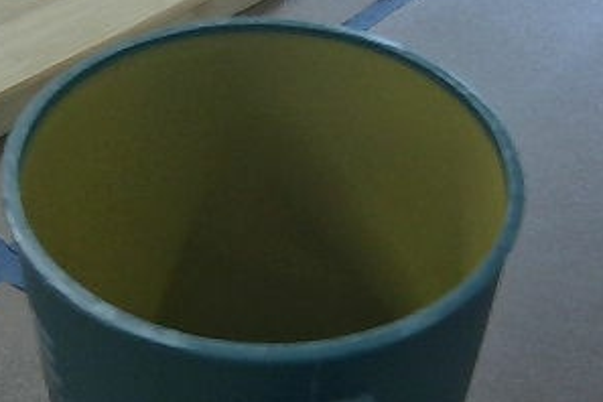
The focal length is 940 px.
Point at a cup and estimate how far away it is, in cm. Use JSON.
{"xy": [266, 212], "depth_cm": 20.4}
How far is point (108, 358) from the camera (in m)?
0.133
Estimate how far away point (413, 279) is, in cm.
19.1
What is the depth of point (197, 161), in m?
0.195
